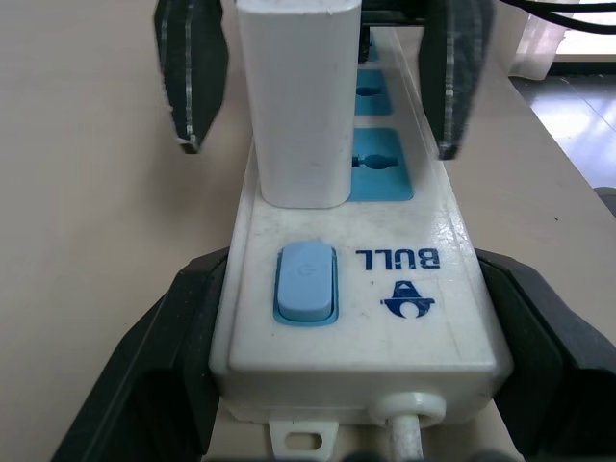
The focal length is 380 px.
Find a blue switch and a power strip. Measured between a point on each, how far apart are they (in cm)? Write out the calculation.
Blue switch: pixel (306, 281), depth ≈ 7.9 cm
Power strip: pixel (423, 319), depth ≈ 7.6 cm
Gap across the image ≈ 2.5 cm
Depth gap = 7.9 − 7.6 = 0.3 cm
Total distance = √(gap across the image² + depth gap²) = √(2.5² + 0.3²) = 2.5 cm
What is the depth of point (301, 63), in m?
0.07
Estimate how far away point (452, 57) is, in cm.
8.5
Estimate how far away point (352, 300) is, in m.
0.08
